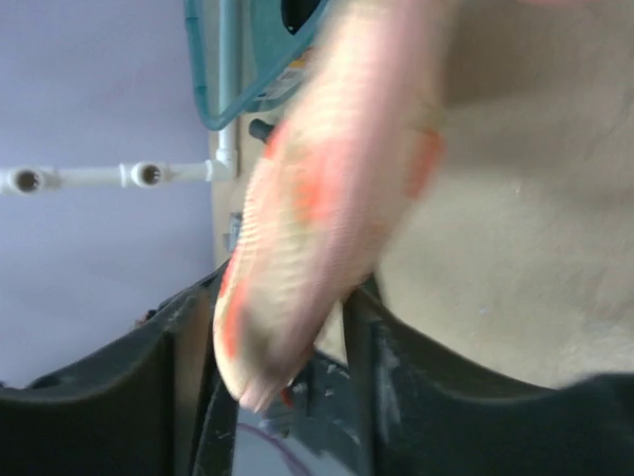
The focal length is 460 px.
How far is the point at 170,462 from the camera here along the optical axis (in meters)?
0.092

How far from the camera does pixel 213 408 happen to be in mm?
232

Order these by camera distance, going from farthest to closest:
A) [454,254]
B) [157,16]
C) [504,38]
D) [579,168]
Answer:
[157,16] → [454,254] → [504,38] → [579,168]

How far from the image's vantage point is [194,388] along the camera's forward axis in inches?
4.66

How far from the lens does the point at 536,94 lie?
11.84 inches

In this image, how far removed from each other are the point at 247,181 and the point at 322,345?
0.917 feet

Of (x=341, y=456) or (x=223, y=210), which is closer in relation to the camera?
(x=341, y=456)

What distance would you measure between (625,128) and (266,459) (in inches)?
25.10

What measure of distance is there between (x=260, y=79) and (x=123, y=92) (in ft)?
1.450

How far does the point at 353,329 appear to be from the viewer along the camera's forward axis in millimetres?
125

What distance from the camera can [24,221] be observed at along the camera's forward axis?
0.702m

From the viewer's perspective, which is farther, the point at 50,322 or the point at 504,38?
the point at 50,322

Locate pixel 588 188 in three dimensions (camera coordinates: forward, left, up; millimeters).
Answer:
(279, -157, 29)

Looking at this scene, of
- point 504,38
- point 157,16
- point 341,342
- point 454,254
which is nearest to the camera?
point 504,38

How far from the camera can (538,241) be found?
1.007ft

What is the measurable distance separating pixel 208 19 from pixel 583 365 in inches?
23.33

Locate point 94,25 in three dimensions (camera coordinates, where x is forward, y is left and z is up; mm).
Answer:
(736, 371, 353)

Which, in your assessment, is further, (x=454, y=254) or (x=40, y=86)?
(x=40, y=86)

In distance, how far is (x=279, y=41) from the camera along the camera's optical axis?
567 millimetres

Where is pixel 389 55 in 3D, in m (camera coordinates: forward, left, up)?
(0.123, -0.019, 0.048)

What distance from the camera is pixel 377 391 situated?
0.095 meters

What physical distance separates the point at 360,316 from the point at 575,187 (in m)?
0.227

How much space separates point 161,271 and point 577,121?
0.716 m
